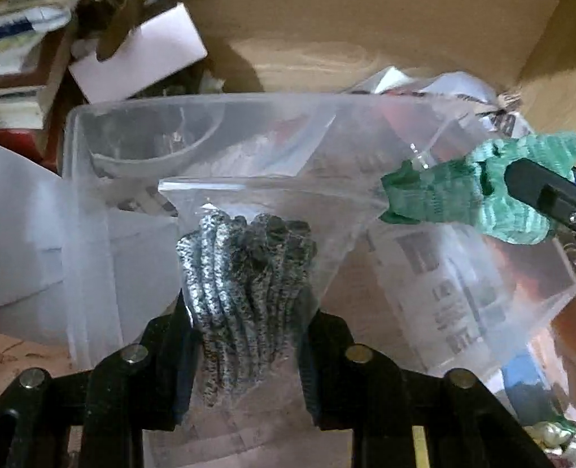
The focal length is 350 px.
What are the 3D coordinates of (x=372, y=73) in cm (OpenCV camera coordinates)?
(8.9, -15.7, 31.3)

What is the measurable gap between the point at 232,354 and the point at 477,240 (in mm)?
249

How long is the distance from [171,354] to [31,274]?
0.123m

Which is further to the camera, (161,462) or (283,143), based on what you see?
(283,143)

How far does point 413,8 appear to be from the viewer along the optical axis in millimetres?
255

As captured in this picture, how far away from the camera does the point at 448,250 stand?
0.249 meters

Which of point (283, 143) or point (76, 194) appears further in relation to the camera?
point (283, 143)

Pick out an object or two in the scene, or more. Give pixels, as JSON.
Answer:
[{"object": "open clear plastic bin", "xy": [90, 197]}]

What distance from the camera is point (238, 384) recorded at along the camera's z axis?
3.72 inches

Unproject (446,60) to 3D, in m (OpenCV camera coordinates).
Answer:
(0.184, -0.186, 0.323)

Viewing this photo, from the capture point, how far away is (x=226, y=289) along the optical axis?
9.4 centimetres

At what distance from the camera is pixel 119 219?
183 mm

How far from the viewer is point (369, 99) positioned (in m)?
0.189

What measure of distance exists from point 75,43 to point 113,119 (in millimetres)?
60

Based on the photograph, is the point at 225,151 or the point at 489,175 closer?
the point at 489,175

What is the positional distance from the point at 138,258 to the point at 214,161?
0.075 metres

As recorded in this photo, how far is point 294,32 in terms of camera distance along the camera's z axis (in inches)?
9.81

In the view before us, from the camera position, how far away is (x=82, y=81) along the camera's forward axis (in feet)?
0.488
